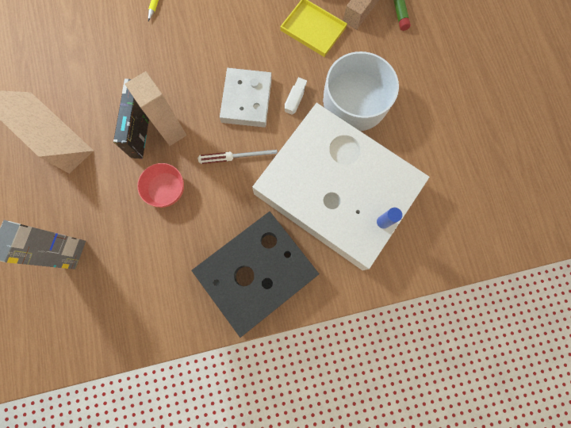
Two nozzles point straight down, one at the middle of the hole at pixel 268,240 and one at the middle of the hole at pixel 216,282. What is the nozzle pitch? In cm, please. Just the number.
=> 9.4
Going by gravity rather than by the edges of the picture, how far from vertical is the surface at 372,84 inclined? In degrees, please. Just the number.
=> 90
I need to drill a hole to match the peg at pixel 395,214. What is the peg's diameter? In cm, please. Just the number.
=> 1.9
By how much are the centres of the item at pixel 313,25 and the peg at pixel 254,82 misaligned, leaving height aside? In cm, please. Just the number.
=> 15.3
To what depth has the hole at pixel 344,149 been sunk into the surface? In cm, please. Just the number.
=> 1.0
